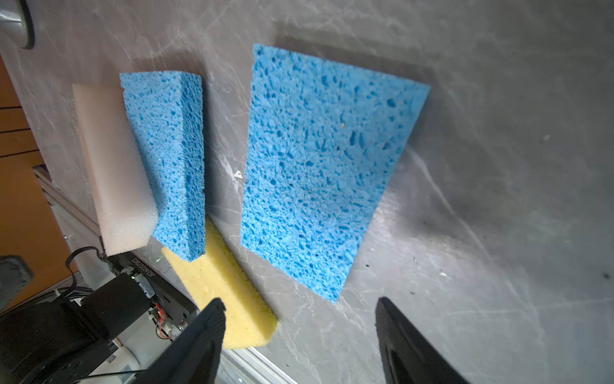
[request] Does the yellow sponge at (x=214, y=277) fall short of being as close to the camera as the blue sponge at (x=333, y=115)?
(A) yes
(B) no
[reply] A
[request] If the camera photo were rotated 180 degrees, which side of the yellow sponge at (x=214, y=277) would the blue sponge at (x=333, y=115) appear on: right or left?
(A) right
(B) left
[reply] B
[request] A guess about which side of the yellow sponge at (x=214, y=277) the blue sponge at (x=333, y=115) is on turned out correct. Which side was guessed, right or left?
(A) right
(B) left
[reply] A
